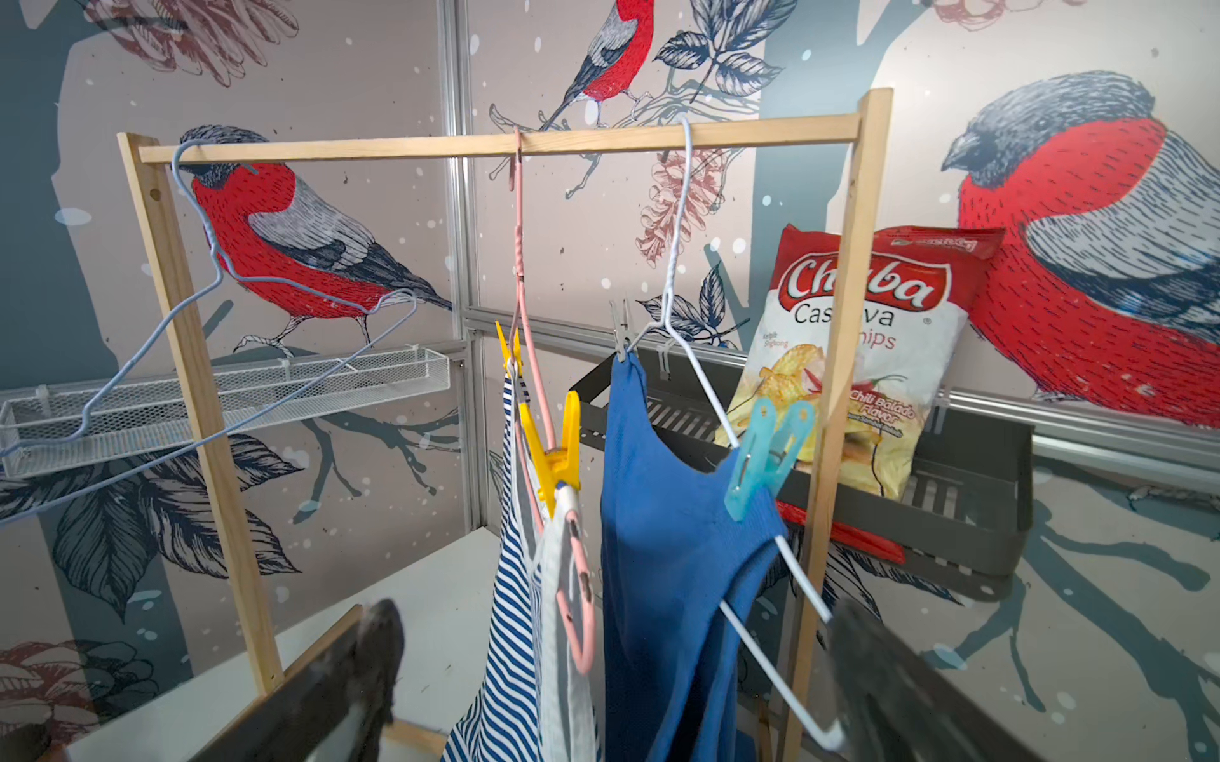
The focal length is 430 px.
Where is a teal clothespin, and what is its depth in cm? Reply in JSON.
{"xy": [769, 453], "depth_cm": 17.2}
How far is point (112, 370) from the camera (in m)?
0.508
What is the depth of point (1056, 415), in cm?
32.6
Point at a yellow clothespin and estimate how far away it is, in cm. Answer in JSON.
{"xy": [556, 467], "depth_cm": 17.9}
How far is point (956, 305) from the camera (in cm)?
34.1
